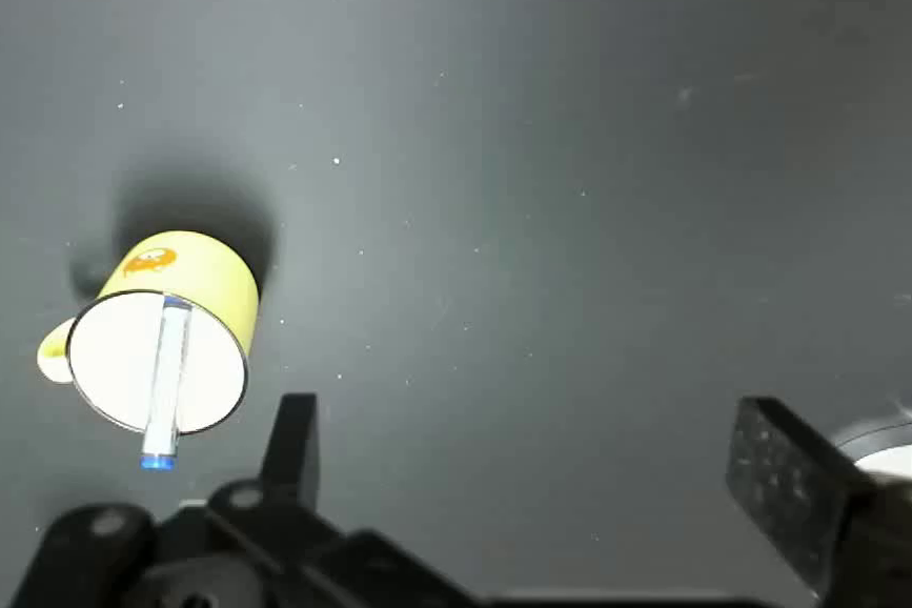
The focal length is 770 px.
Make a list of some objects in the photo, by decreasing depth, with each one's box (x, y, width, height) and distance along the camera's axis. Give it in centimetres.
1. white marker with blue tip: [140, 296, 51, 175]; 41.8 cm
2. yellow mug: [37, 231, 222, 202]; 40.8 cm

